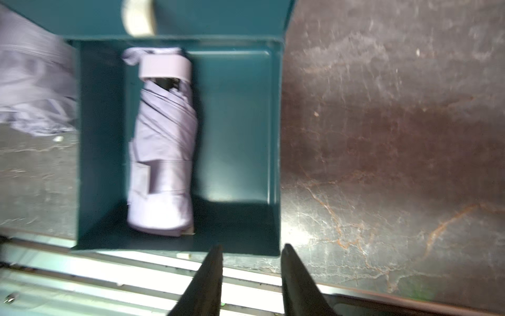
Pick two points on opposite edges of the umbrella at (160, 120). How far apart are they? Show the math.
Real size ~ 17.9 cm
Edge pixels: (158, 48), (164, 235)
Apparent size = sqrt((164 - 158)**2 + (235 - 48)**2) = 187 px
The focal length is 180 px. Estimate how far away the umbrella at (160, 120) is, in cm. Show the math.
Depth = focal length * real size / apparent size = 180 * 17.9 / 187 = 17.2 cm
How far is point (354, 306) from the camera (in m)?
0.21
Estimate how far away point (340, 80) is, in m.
0.21
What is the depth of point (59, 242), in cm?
22.2
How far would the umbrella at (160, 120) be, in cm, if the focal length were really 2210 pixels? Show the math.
Depth = focal length * real size / apparent size = 2210 * 17.9 / 187 = 211.5 cm
